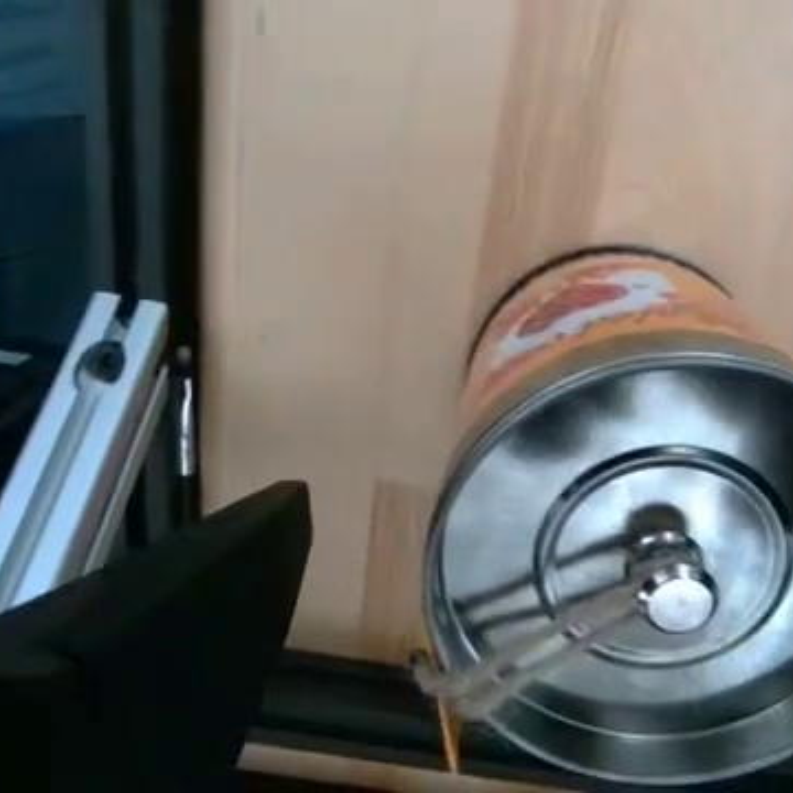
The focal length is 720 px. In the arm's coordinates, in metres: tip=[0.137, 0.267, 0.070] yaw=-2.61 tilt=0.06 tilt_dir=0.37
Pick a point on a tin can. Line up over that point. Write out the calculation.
Tin can: pixel (653, 432)
Where the gripper would land: (574, 509)
Error right in the image ~ 0.012 m
Error up in the image ~ 0.012 m
Image right, in the arm's axes = (cos(yaw), sin(yaw)) = (cos(-2.61), sin(-2.61)) = (-0.862, -0.507)
Image up, in the arm's axes = (-sin(yaw), cos(yaw)) = (0.507, -0.862)
Move = error right * image right + error up * image up = 0.012 * (-0.862, -0.507) + 0.012 * (0.507, -0.862) = (-0.004, -0.016) m
Target = tip + move = (0.137, 0.267) + (-0.004, -0.016) = (0.133, 0.251) m
Distance to move = sqrt((-0.004)**2 + (-0.016)**2) = 0.016 m
Lined up before the move (within 0.02 m)? 0.016 < 0.02, so yes
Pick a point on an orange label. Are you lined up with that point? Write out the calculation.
Orange label: pixel (613, 296)
Where the gripper would land: (574, 509)
Error right in the image ~ 0.007 m
Error up in the image ~ 0.026 m
Image right, in the arm's axes = (cos(yaw), sin(yaw)) = (cos(-2.61), sin(-2.61)) = (-0.862, -0.507)
Image up, in the arm's axes = (-sin(yaw), cos(yaw)) = (0.507, -0.862)
Move = error right * image right + error up * image up = 0.007 * (-0.862, -0.507) + 0.026 * (0.507, -0.862) = (0.007, -0.026) m
Target = tip + move = (0.137, 0.267) + (0.007, -0.026) = (0.144, 0.241) m
Distance to move = sqrt(0.007**2 + (-0.026)**2) = 0.027 m
Lined up (within 0.02 m)? 0.027 >= 0.02, so no
